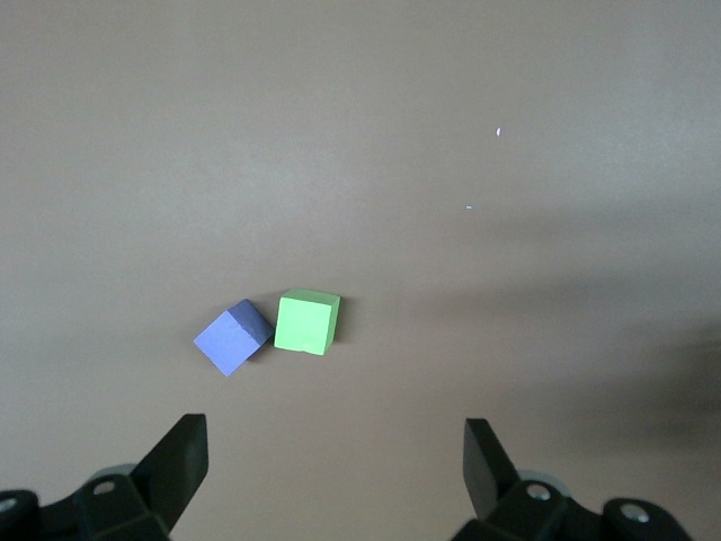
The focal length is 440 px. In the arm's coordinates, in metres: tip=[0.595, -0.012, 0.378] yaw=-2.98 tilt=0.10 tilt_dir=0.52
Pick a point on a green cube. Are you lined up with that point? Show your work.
Green cube: pixel (306, 321)
Where the gripper would land: (386, 286)
Gap right in the image ≈ -0.088 m
Gap up in the image ≈ -0.031 m
Image right, in the arm's axes = (cos(yaw), sin(yaw)) = (cos(-2.98), sin(-2.98)) = (-0.987, -0.161)
Image up, in the arm's axes = (-sin(yaw), cos(yaw)) = (0.161, -0.987)
Move = gap right * image right + gap up * image up = -0.088 * (-0.987, -0.161) + (-0.031) * (0.161, -0.987) = (0.082, 0.045) m
Target = tip + move = (0.595, -0.012) + (0.082, 0.045) = (0.677, 0.033) m
Distance to move = sqrt(0.082^2 + 0.045^2) = 0.094 m
Lined up (within 0.02 m)? 0.094 >= 0.02, so no
